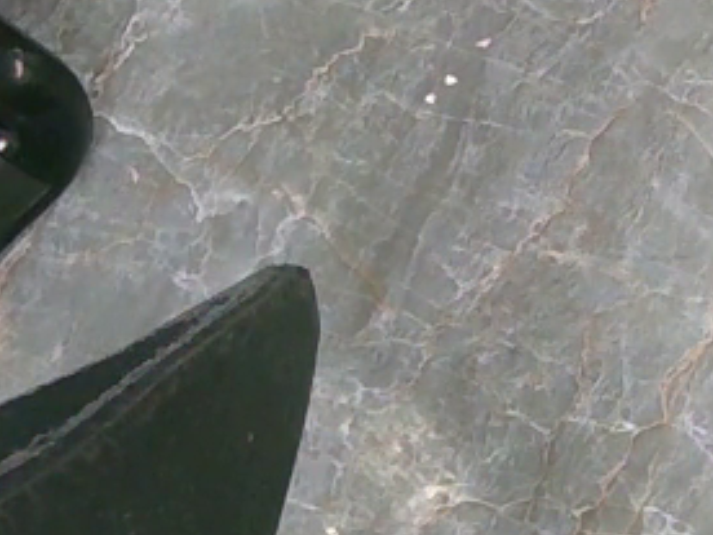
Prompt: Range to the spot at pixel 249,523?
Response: 13.4cm or so.

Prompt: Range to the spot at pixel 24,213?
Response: 30.6cm or so.

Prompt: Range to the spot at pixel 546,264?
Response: 29.9cm or so.

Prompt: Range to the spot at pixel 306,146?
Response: 30.7cm or so.

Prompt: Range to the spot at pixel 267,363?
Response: 13.9cm or so.

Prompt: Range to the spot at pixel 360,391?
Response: 30.6cm or so.

